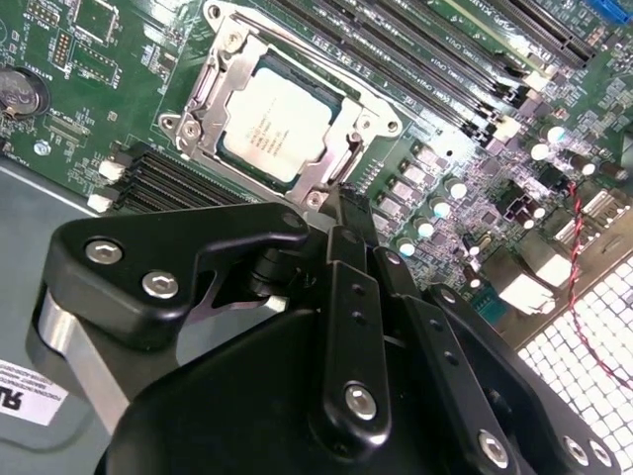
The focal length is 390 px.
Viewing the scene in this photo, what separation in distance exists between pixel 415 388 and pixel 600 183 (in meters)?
0.173

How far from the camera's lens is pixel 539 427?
0.085 m

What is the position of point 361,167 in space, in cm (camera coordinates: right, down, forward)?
(2.3, -3.4, 19.9)

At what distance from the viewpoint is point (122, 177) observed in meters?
0.192

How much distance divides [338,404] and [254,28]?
0.159 meters

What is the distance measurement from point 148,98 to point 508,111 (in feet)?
0.543

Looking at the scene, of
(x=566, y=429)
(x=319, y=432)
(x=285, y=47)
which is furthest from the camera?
(x=285, y=47)

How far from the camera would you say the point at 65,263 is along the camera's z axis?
0.226ft

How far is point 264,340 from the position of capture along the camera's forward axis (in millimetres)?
77

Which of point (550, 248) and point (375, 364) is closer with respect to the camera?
point (375, 364)

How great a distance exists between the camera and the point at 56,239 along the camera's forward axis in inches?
2.81

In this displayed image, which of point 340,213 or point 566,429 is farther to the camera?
point 340,213

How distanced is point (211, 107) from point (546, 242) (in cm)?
17.7

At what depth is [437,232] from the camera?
21.4cm

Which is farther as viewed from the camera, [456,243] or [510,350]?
[456,243]

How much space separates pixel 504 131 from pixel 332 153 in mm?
77

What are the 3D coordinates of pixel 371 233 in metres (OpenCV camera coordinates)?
(0.020, 0.000, 0.142)

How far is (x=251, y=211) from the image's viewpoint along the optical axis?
110 millimetres

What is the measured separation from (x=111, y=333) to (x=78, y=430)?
86mm

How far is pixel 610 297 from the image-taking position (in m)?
0.174

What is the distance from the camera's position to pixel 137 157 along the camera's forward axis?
0.188 m

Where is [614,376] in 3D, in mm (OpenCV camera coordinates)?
(121, 57, 156)

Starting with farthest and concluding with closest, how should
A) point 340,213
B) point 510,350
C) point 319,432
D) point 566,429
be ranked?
point 340,213 → point 510,350 → point 566,429 → point 319,432
